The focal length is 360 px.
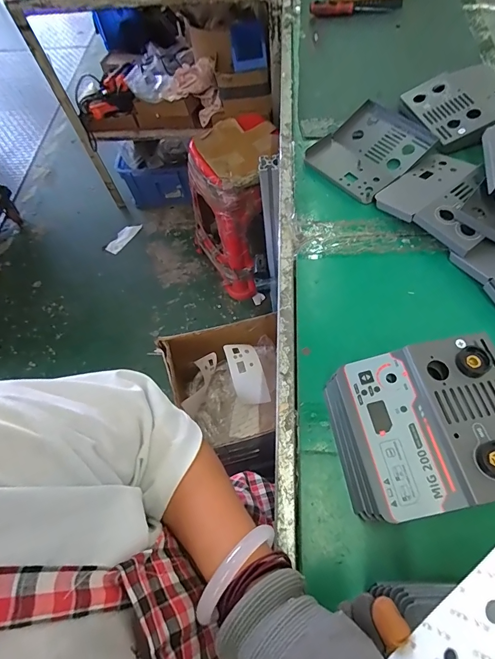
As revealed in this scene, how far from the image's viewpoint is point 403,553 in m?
0.355

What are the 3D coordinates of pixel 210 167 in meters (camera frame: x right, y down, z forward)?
(-0.105, -0.483, 1.087)

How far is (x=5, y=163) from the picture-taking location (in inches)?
75.06

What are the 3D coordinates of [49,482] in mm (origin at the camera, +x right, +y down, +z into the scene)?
(-108, 85, 205)

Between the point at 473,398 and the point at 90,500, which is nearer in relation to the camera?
the point at 90,500

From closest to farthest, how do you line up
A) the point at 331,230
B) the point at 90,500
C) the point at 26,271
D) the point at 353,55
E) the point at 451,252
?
the point at 90,500 < the point at 451,252 < the point at 331,230 < the point at 353,55 < the point at 26,271

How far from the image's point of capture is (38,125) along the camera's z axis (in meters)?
2.035

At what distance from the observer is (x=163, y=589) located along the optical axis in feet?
0.748

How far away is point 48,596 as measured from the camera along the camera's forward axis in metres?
0.180

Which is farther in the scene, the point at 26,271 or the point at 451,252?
the point at 26,271

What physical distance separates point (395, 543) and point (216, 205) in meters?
1.039

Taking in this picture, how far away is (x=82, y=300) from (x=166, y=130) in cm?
74.3

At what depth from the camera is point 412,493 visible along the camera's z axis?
31.7 centimetres

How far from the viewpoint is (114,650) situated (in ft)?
0.616

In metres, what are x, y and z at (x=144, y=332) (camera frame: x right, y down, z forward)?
(-0.395, 0.013, 1.440)

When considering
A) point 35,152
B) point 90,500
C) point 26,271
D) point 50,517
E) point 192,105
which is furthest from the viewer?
point 35,152

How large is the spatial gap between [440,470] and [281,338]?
0.785 feet

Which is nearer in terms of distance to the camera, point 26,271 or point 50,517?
point 50,517

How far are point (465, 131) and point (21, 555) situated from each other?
763mm

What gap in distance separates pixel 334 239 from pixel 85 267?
1375mm

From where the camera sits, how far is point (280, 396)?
44.6 cm

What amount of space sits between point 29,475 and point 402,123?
737 mm

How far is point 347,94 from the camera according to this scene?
836mm
